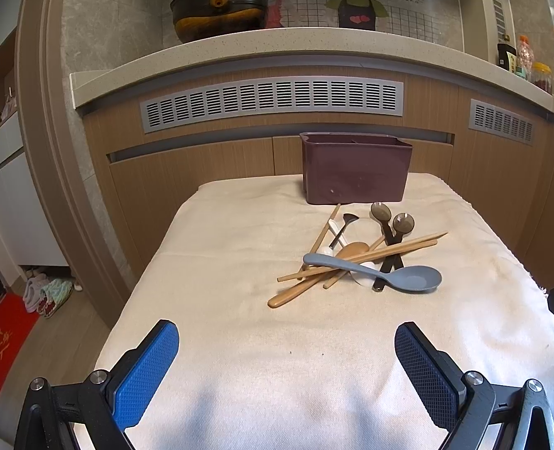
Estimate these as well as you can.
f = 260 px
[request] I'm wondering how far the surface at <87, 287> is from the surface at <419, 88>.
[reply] 105.7 cm.
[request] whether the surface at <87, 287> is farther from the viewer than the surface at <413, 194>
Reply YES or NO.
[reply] YES.
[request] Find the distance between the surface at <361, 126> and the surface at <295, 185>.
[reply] 20.2 cm.
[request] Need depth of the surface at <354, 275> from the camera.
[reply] 27.3 cm.
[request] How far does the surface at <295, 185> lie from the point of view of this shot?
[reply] 50.4 cm.
